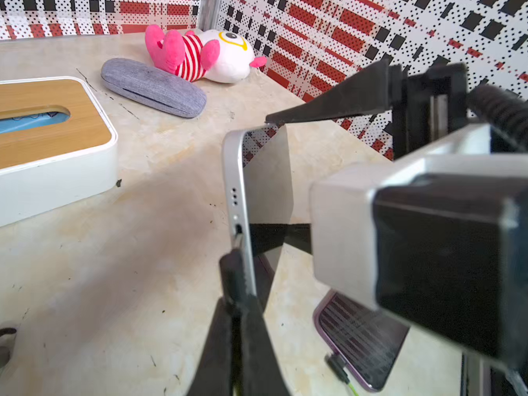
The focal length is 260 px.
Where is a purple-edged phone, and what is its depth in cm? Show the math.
Position in the image: (361, 333)
Edges: (315, 324), (395, 360)
Size in the image = √((395 − 315)² + (360 − 324)²) = 88 px
Real size ≈ 8.0 cm
Depth = focal length × real size / size in the image = 260 × 8.0 / 88 = 23.6 cm
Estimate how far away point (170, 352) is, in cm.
20.5
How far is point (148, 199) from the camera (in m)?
0.294
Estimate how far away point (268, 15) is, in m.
0.636
